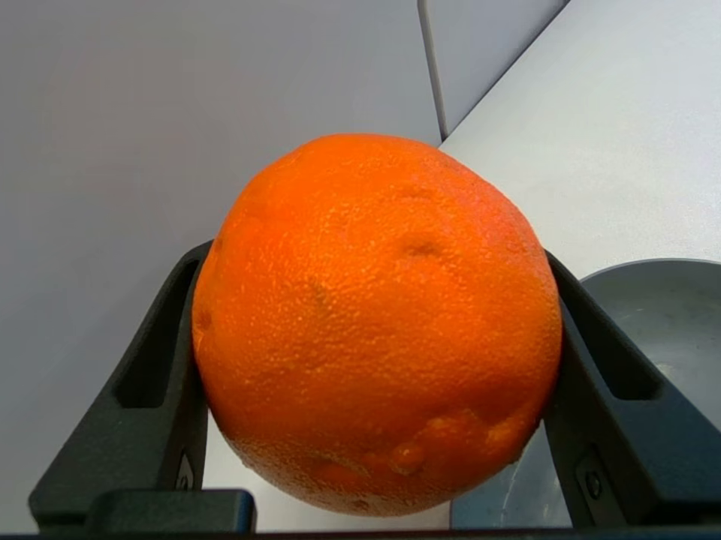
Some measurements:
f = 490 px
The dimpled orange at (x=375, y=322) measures 6 cm across.
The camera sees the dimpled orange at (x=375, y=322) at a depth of 7 cm.
